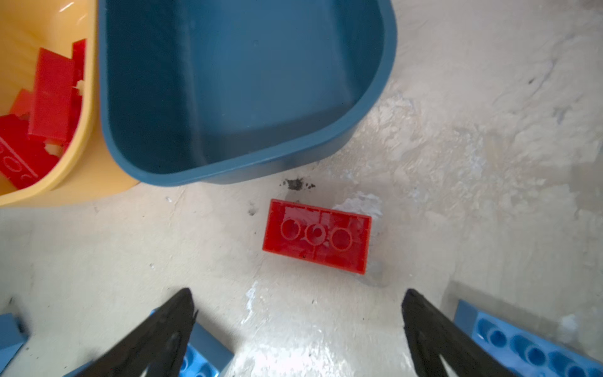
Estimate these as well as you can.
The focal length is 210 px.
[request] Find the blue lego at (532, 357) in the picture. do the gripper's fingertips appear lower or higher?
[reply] The gripper's fingertips are higher in the picture.
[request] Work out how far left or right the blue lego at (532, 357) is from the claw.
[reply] Probably 11.5 cm to the right.
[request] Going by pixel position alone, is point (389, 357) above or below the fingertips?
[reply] In the frame, point (389, 357) is below the fingertips.
